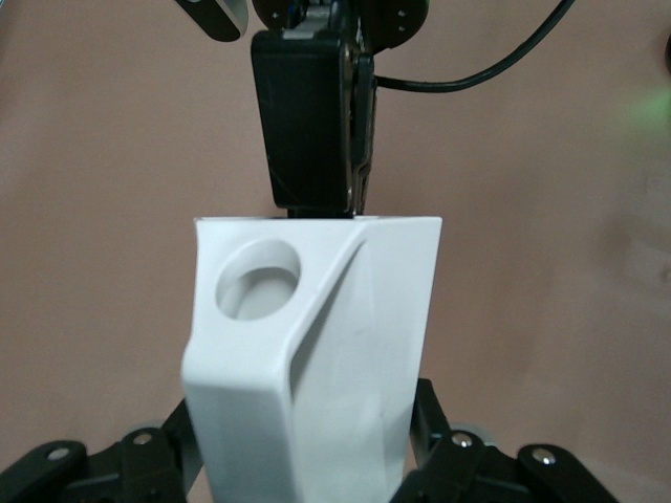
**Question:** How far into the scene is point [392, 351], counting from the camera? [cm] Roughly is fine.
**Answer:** About 12 cm.

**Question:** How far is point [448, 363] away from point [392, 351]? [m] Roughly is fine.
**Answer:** Around 0.49 m, point to point.

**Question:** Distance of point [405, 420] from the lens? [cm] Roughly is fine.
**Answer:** 14 cm from the camera.

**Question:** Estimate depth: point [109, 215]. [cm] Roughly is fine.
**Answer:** About 53 cm.

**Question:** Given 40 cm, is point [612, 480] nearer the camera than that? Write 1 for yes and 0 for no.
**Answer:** 0

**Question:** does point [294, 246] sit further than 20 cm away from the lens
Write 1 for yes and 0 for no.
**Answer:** 0

